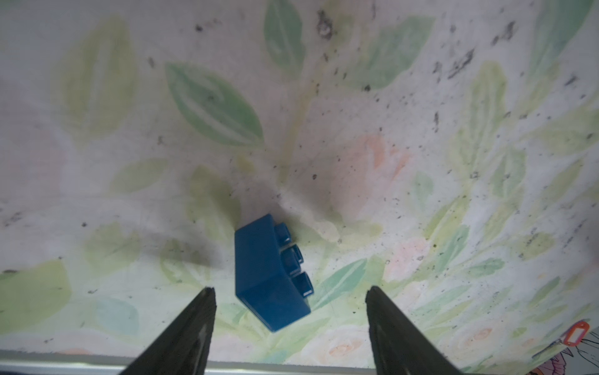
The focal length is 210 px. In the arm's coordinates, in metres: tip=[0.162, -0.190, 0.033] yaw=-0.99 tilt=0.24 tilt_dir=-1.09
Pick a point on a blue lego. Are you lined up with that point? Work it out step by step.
Blue lego: at (273, 287)
Spot straight below the gripper: (290, 302)
Offset right in the image: about -0.007 m
Offset up in the image: about 0.022 m
Image right, in the arm's axes = (cos(yaw), sin(yaw)) = (cos(-0.99), sin(-0.99)) = (0.549, -0.836)
Image up, in the arm's axes = (-sin(yaw), cos(yaw)) = (0.836, 0.549)
Move = offset right * image right + offset up * image up = -0.007 * (0.549, -0.836) + 0.022 * (0.836, 0.549) = (0.015, 0.018) m
Target = tip + move = (0.162, -0.190) + (0.015, 0.018) = (0.177, -0.172) m
Length of the move = sqrt(0.015^2 + 0.018^2) = 0.023 m
Lined up (within 0.02 m)? 0.023 >= 0.02, so no
